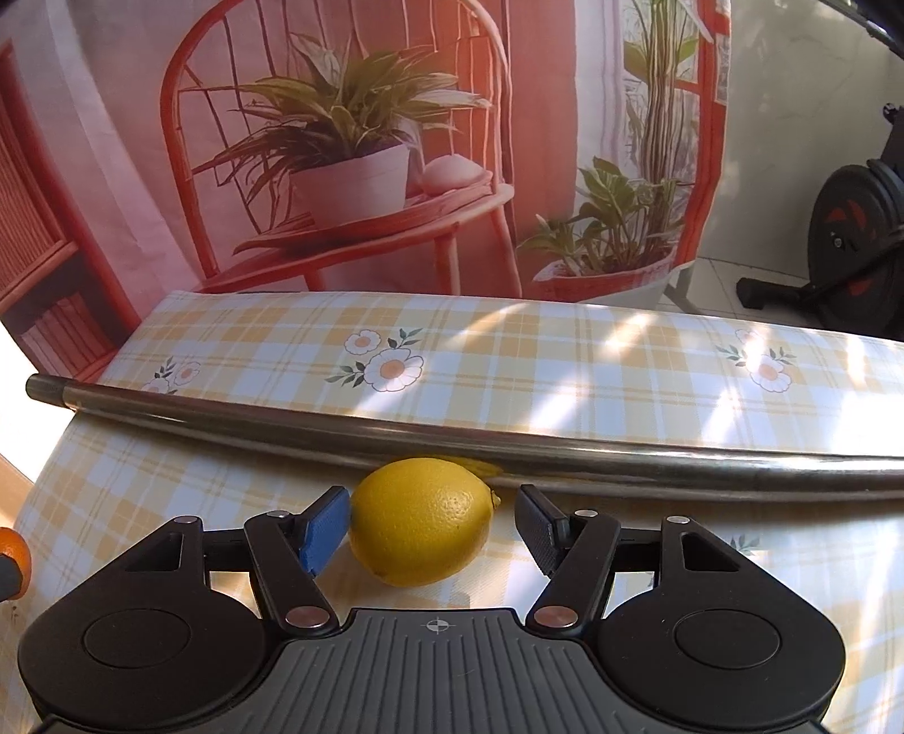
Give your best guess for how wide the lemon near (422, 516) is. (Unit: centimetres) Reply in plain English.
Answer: The span of the lemon near (422, 516) from edge to edge is 5.5 cm.
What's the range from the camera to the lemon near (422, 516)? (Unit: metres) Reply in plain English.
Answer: The z-distance from the camera to the lemon near (422, 516) is 0.156 m.
